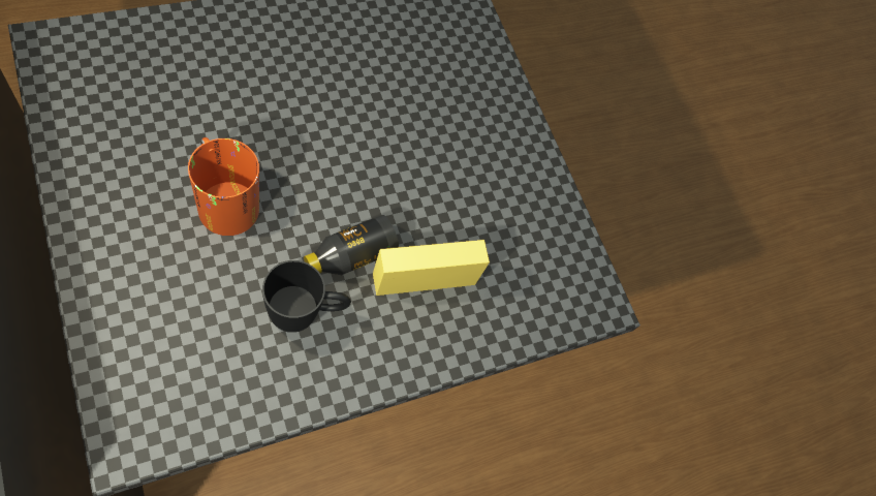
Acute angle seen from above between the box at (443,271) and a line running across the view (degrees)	11°
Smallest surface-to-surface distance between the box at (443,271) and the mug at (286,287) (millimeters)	47 mm
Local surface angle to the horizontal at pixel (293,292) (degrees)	0°
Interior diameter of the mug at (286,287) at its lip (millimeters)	74 mm
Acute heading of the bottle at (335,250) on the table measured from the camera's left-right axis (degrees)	29°
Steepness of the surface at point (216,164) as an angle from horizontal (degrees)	89°
